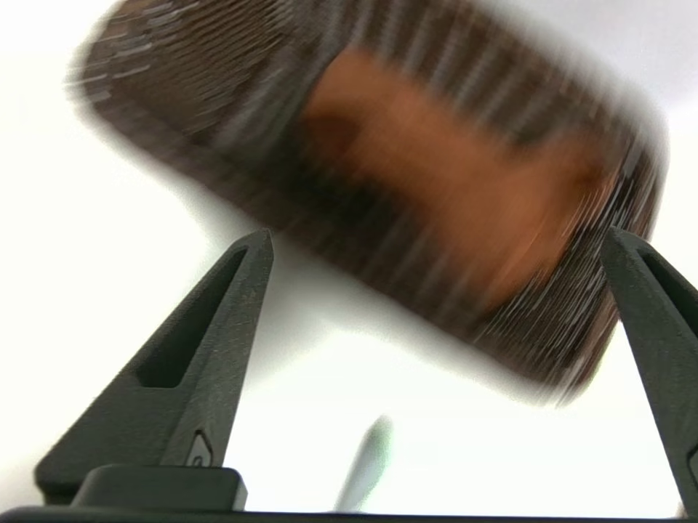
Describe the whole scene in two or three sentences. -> A dark brown basket with ribbed sides sits on a bright white surface, with something orange-brown inside it. Two black gripper fingers reach in from the left and right edges, and a small, blurry greenish object lies near the bottom. Much of the picture is blurred.
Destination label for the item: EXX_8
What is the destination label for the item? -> The destination label is EXX_8.
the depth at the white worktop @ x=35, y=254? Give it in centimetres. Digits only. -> 31
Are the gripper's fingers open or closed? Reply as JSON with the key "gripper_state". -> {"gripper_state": "open"}
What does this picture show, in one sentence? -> It is a blurry close view of a brown basket holding an orange-brown item on a white surface, seen between two black gripper fingers.
